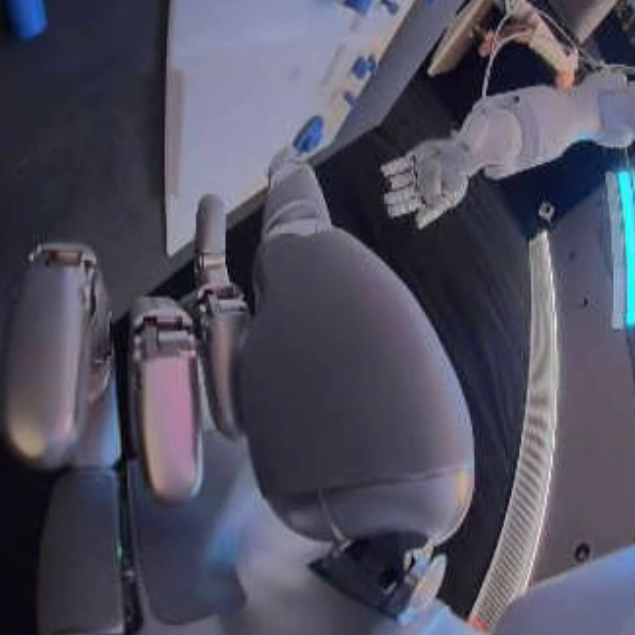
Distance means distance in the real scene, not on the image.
Query: Checking: how far is the point at (334,79) from the point at (44,232)? Tell me briefly.
Result: Straight line: 34.9 centimetres.
Query: Distance from camera to the point at (334,79): does it exceed 20 centimetres? Return a boolean.
Result: True
Query: What's farther from the viewpoint: the point at (106,169) or the point at (138,289)? Tell me briefly.
Result: The point at (138,289) sits farther back.
Query: Can you tell how far the point at (373,32) is from the camera? Tell me briefly.
Result: Depth: 25.9 centimetres.
Query: Could you estimate how far the point at (69,106) is from the camera? Tell me briefly.
Result: About 7.5 centimetres from the camera.
Query: For this image, determine the depth of the point at (98,165). Tell me briefly.
Result: About 11.9 centimetres from the camera.
Query: The point at (44,232) — depth? Tell me briefly.
Result: Estimated at 11.0 centimetres.
